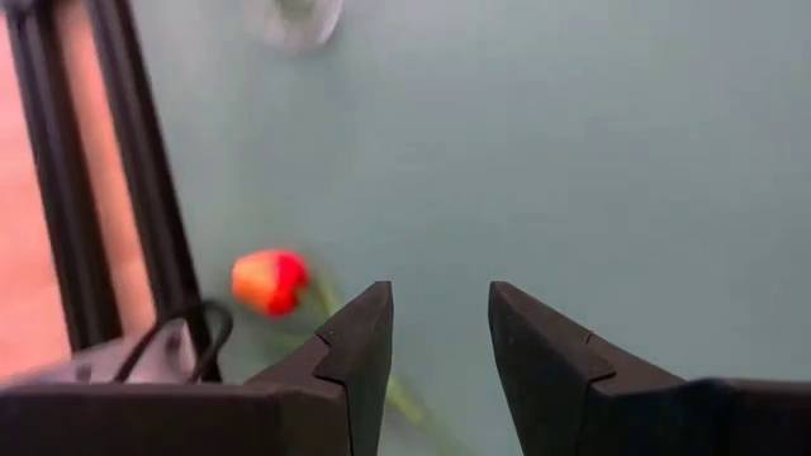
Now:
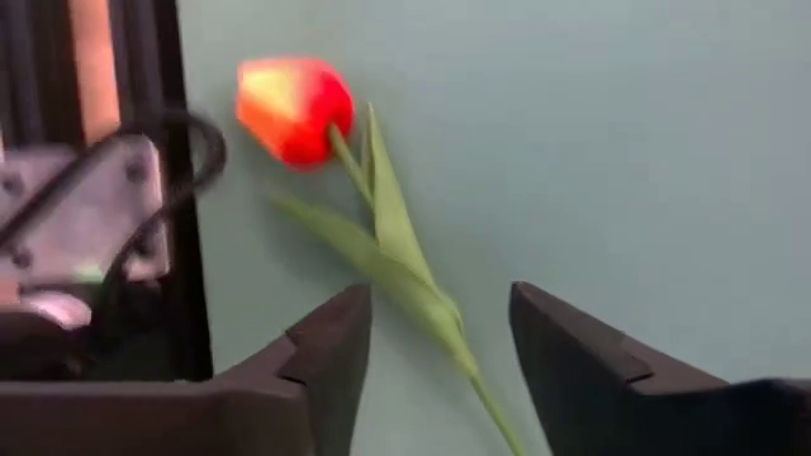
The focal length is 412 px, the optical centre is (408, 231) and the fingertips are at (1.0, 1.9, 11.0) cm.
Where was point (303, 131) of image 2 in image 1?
[278, 294]
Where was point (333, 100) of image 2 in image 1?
[295, 273]
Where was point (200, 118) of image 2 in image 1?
[211, 300]
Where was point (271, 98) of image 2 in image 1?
[255, 278]
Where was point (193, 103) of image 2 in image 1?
[204, 292]
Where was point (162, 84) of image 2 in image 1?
[182, 285]
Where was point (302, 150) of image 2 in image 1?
[279, 305]
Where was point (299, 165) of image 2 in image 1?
[278, 314]
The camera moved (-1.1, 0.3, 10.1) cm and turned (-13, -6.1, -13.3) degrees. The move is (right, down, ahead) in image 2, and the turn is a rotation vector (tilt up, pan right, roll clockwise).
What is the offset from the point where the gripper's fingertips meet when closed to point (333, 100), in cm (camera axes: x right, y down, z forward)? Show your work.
In image 1: (295, 273)
Lens distortion: small
Without the rotation = (295, 273) rotated by (13, 6.1, 13.3) degrees = (344, 158)
Disparity in y = 158 − 100 = 58 px
Pixels from centre = 158 − 231 = -73 px
Depth = (focal length × move down − pixels from centre × move ahead) / disparity = (412 × 0.3 − (-73) × 10.1) / 58 = (123.6 − (-737.3)) / 58 = 860.9 / 58 = 14.8 cm
Right of the camera = (x − centre x) × depth / focal length = (333 − 408) × 14.8 / 412 = -2.7 cm
Down from the camera = (y − centre y) × depth / focal length = (100 − 231) × 14.8 / 412 = -4.7 cm
From the fingertips = (right, down, depth) − fingertips = (-2.7, -4.7, 14.8) − (1.0, 1.9, 11.0) = (-3.7, -6.6, 3.8) cm
Would the fingertips close on that exact spot? no
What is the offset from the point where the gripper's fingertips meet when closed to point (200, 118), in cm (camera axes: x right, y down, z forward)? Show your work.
In image 1: (211, 300)
Lens distortion: small
Without the rotation = (211, 300) rotated by (13, 6.1, 13.3) degrees = (263, 166)
Disparity in x = 263 − 200 = 63 px
Pixels from centre = 263 − 408 = -145 px
Depth = (focal length × move right − pixels from centre × move ahead) / disparity = (412 × (-1.1) − (-145) × 10.1) / 63 = (-453.2 − (-1464.5)) / 63 = 1011.3 / 63 = 16.1 cm
Right of the camera = (x − centre x) × depth / focal length = (200 − 408) × 16.1 / 412 = -8.1 cm
Down from the camera = (y − centre y) × depth / focal length = (118 − 231) × 16.1 / 412 = -4.4 cm
From the fingertips = (right, down, depth) − fingertips = (-8.1, -4.4, 16.1) − (1.0, 1.9, 11.0) = (-9.1, -6.3, 5.1) cm
Would the fingertips close on that exact spot? no
